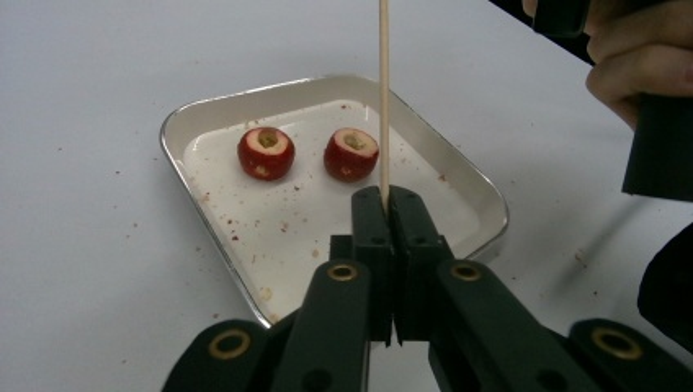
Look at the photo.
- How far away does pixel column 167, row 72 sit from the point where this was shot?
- Depth: 23.5 centimeters.
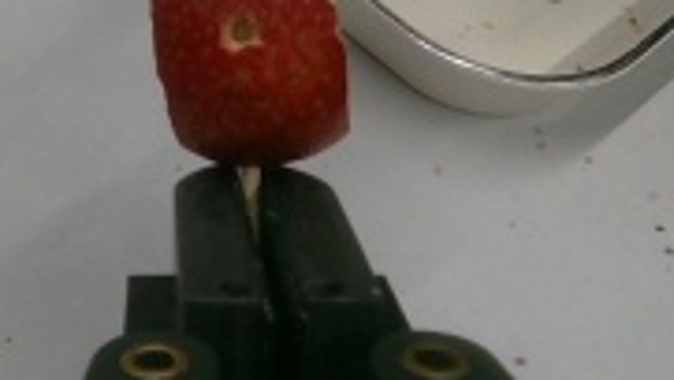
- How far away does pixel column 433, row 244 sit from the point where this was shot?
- Depth: 15.4 centimeters.
